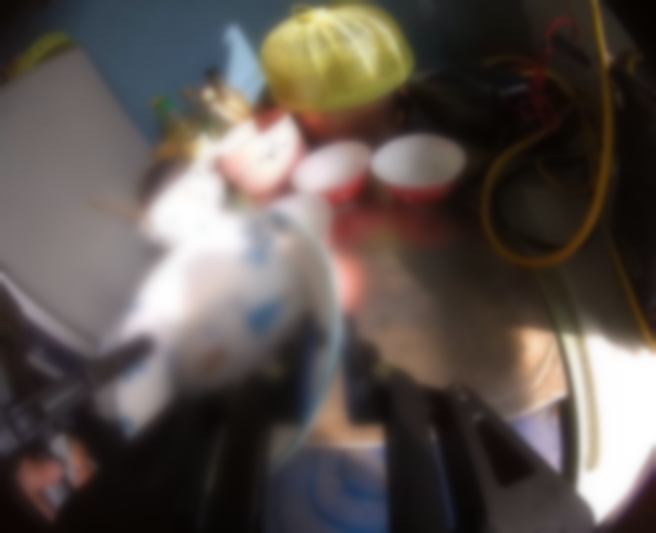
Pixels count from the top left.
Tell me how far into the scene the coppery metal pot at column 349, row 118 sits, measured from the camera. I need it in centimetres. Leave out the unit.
32.4
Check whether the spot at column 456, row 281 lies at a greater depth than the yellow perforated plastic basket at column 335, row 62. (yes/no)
No
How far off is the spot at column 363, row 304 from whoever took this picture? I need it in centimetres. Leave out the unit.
23.2
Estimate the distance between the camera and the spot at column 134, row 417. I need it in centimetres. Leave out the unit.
11.3
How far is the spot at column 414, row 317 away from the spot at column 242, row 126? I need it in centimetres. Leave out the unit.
43.6
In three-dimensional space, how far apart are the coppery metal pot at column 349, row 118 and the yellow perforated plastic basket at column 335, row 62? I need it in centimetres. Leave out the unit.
9.5
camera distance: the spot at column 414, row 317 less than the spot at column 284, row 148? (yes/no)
Yes
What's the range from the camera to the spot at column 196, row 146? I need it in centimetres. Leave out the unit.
43.1
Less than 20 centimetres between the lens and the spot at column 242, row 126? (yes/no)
No
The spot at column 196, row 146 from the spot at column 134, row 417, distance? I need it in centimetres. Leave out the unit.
48.5
